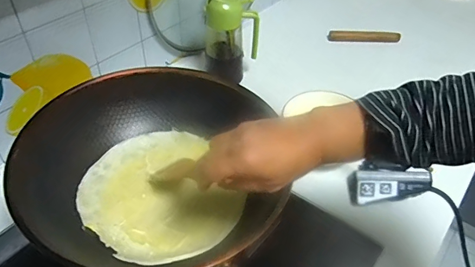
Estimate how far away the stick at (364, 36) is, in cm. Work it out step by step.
Endpoints: (326, 36), (401, 37)
Real span ≈ 17.6 cm
Span in the image = √((401 - 326)² + (37 - 36)²) = 75 px
Focal length ≈ 400 px
Distance from the camera = focal length × real span / span in the image = 400 × 17.6 / 75 = 93.9 cm
